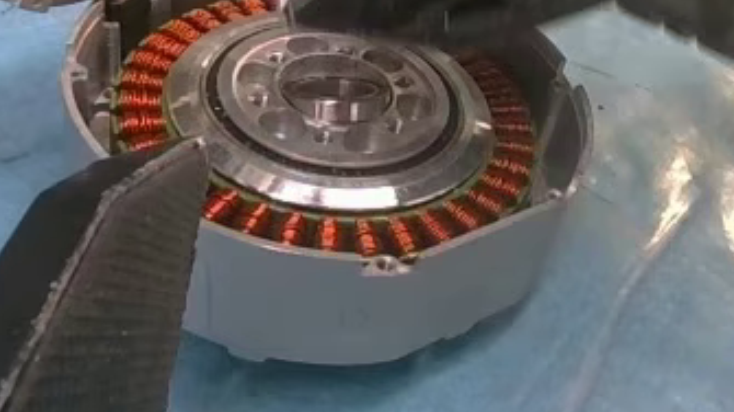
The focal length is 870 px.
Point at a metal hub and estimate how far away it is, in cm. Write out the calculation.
Location: (336, 123)
Edge pixels: (166, 83), (487, 156)
Apparent size = sqrt((487 - 166)**2 + (156 - 83)**2) = 329 px
Actual size ~ 5.8 cm
Depth = focal length * actual size / apparent size = 870 * 5.8 / 329 = 15.3 cm
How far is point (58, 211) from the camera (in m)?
0.076
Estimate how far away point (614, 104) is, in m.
0.236
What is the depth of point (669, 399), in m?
0.159
